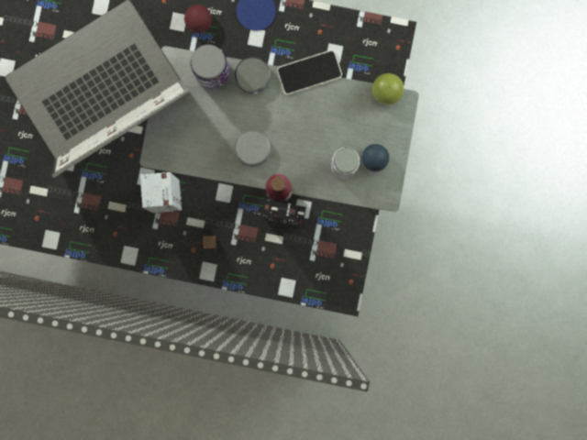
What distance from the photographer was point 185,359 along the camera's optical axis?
11.937ft

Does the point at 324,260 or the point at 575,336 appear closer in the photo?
the point at 324,260

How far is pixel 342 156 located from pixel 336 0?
117.6 cm

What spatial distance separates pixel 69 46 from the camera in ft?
9.169

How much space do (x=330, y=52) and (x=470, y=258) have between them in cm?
110.9

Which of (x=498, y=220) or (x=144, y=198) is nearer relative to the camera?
(x=144, y=198)

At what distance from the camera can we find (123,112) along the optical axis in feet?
9.142

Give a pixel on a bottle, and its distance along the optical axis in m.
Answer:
(279, 188), 2.557 m

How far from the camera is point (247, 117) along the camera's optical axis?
2797 millimetres

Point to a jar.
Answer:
(210, 66)

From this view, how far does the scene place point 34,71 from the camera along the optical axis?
2.792 metres

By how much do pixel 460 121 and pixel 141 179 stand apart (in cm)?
141.0

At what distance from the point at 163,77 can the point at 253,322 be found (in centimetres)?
109.7

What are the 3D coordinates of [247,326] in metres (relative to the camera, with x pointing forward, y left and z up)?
(3.296, 0.131, -0.303)

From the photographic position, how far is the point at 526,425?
3626 millimetres

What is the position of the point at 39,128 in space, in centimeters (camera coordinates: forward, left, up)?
(278.5, 60.8, 21.9)

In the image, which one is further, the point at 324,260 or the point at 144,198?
the point at 324,260

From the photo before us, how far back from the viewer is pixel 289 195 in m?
2.687

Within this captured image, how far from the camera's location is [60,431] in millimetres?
3628
